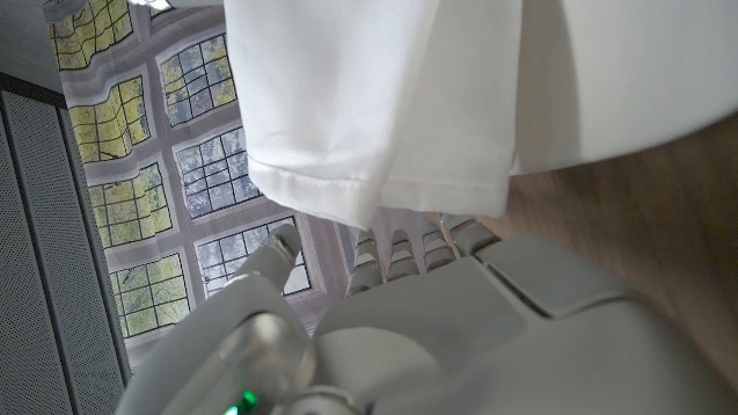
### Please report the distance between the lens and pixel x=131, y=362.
25.3 in

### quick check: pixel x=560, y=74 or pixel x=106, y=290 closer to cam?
pixel x=560, y=74

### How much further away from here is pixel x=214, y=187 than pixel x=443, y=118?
21.4 in

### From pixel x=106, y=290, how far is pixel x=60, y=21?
36.0 in

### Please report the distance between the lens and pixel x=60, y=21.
29.9 in

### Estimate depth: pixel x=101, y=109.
28.3 in

